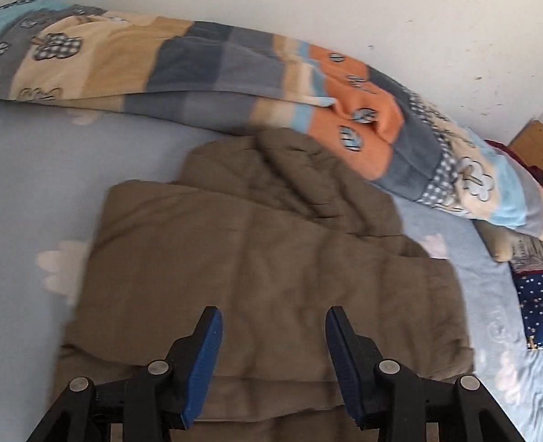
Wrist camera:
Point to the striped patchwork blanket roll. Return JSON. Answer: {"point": [196, 61]}
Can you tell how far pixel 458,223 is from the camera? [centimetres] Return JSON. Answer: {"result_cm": 59.3}
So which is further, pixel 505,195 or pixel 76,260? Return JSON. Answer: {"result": "pixel 505,195"}
